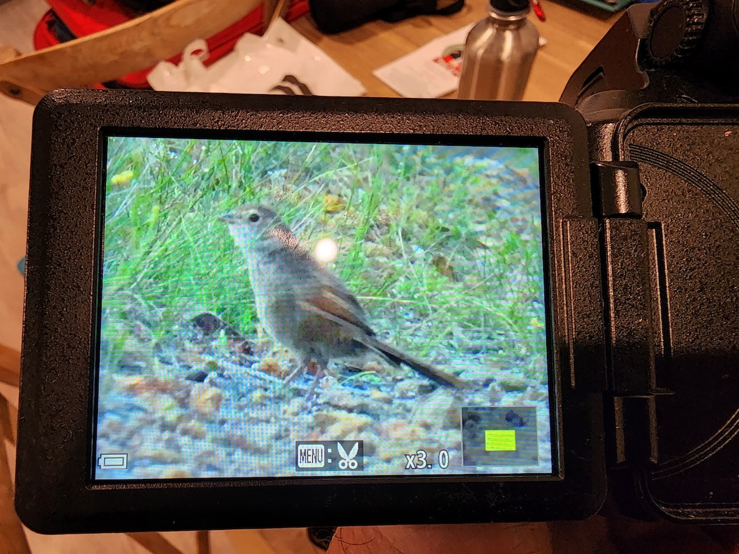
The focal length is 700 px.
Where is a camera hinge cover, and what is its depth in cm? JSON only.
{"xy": [616, 189], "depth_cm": 9.8}
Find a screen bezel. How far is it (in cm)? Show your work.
Position in the image: (221, 498)
Endpoints: (26, 317), (562, 325)
Size in the image = √((562 - 26)² + (325 - 317)²) = 536 px
Real size ≈ 7.2 cm
Depth = focal length × real size / size in the image = 700 × 7.2 / 536 = 9.4 cm
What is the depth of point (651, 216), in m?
0.101
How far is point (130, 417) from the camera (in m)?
0.093
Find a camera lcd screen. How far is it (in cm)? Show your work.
Position in the image: (321, 313)
Endpoints: (99, 309), (546, 313)
Size in the image = √((546 - 99)² + (313 - 309)²) = 447 px
Real size ≈ 6.2 cm
Depth = focal length × real size / size in the image = 700 × 6.2 / 447 = 9.7 cm
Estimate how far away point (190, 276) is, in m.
0.095
